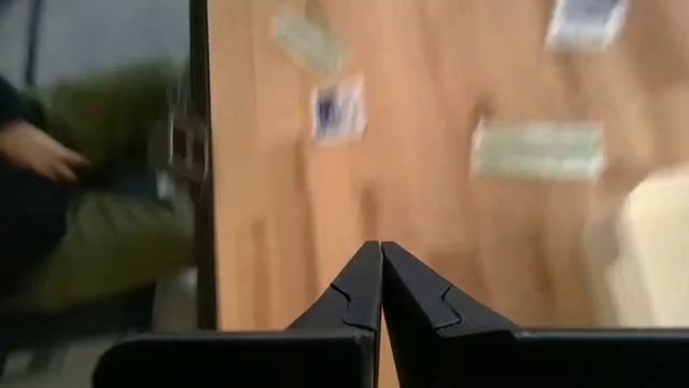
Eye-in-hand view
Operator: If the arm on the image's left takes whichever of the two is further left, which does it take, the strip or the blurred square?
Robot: the blurred square
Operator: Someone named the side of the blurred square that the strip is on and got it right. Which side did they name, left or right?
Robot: right
